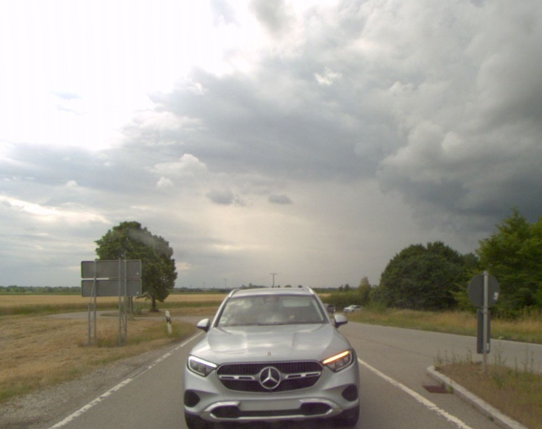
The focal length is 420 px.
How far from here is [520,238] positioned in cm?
2421

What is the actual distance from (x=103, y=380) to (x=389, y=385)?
5.58 metres

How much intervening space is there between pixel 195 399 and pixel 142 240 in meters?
36.8

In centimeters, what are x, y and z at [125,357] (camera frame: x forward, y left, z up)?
(1115, 398, -390)

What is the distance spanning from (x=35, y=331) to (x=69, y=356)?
32.0 feet

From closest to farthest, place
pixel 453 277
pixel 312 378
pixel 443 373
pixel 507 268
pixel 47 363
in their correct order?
pixel 312 378
pixel 443 373
pixel 47 363
pixel 507 268
pixel 453 277

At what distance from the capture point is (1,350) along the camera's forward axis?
14.0 m

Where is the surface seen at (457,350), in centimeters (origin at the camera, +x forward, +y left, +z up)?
(1145, -542, -391)

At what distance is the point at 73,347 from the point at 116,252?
2293 cm

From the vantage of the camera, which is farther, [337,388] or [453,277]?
[453,277]

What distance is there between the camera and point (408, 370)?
831 centimetres

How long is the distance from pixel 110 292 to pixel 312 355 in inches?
471

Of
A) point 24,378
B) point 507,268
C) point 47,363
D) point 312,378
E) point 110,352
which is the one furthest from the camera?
point 507,268

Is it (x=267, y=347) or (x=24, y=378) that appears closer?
(x=267, y=347)

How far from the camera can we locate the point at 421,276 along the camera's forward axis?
39.8 meters

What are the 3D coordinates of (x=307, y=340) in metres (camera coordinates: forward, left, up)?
(5.00, -0.46, -1.55)

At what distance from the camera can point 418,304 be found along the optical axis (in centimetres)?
3936

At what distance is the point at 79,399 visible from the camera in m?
6.76

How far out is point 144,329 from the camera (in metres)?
20.7

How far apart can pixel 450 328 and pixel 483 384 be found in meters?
14.3

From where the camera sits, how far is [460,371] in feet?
23.8

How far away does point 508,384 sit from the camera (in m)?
5.89

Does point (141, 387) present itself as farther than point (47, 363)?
No
